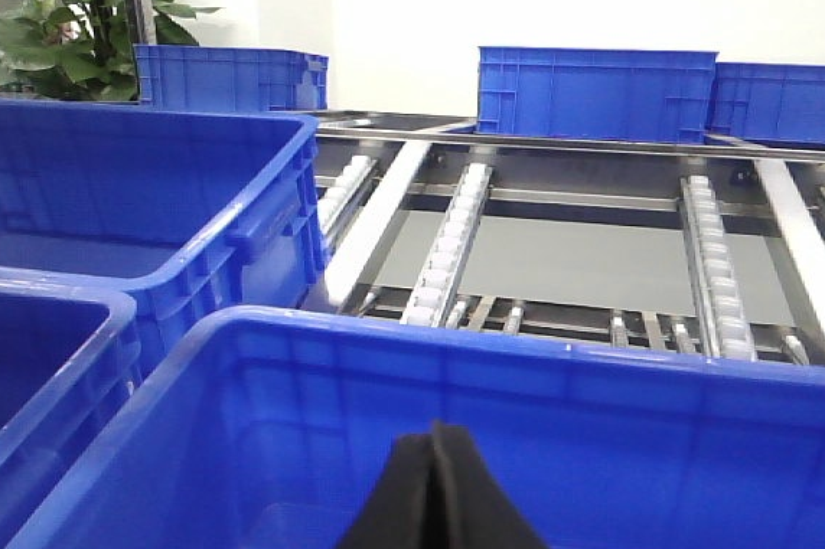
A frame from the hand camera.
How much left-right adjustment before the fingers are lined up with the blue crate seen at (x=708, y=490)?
Right by 16.3 cm
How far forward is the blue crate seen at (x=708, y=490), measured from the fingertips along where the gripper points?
24.9 cm
